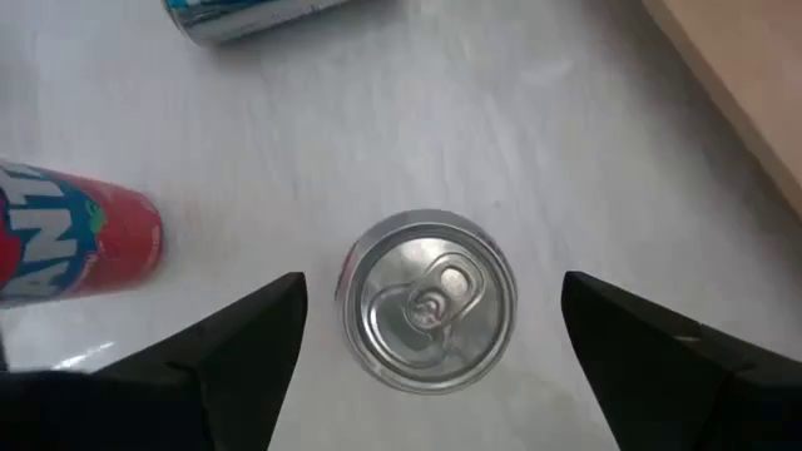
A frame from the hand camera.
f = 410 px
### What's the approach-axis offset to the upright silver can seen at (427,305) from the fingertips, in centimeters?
2.2

